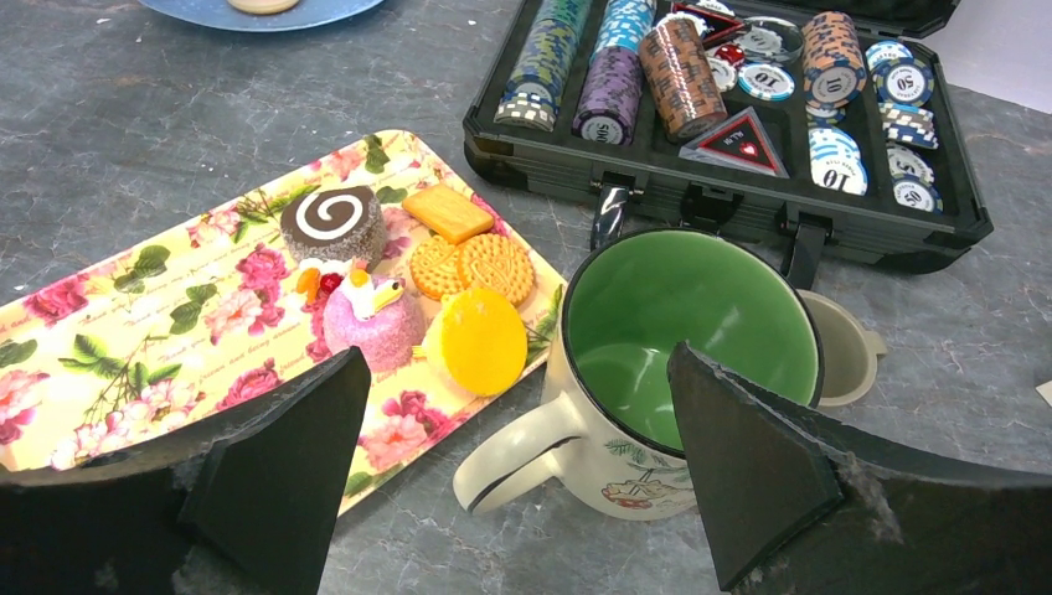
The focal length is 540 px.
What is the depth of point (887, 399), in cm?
31.3
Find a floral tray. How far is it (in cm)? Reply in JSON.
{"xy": [149, 335], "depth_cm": 30.5}
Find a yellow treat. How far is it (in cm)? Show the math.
Position in the image: (478, 341)
Endpoints: (458, 385), (503, 295)
Span in pixels = √((503 − 458)² + (385 − 295)²) = 101 px
True span ≈ 5.3 cm
Depth = focal length × true span ÷ span in pixels = 540 × 5.3 ÷ 101 = 28.3 cm
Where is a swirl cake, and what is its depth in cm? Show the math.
Position in the image: (331, 220)
Endpoints: (280, 226), (385, 226)
Span in pixels = 385 − 280 = 105 px
True span ≈ 5.9 cm
Depth = focal length × true span ÷ span in pixels = 540 × 5.9 ÷ 105 = 30.3 cm
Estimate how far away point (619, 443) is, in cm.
18.8
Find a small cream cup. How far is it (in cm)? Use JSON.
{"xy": [850, 353], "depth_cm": 27.7}
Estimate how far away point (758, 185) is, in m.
0.327
